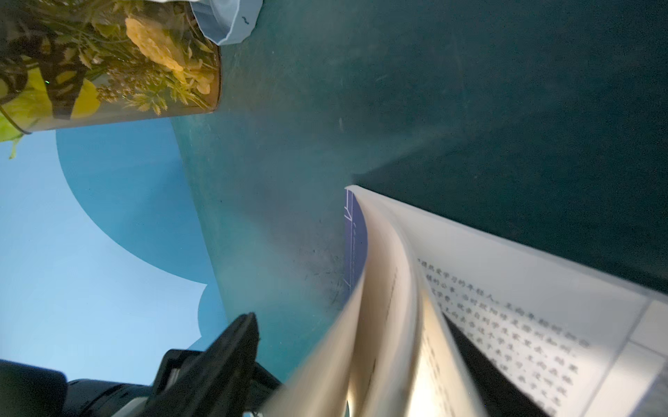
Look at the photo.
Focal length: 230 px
lateral correction for the page seen at (550, 316):
right: 7.4 centimetres
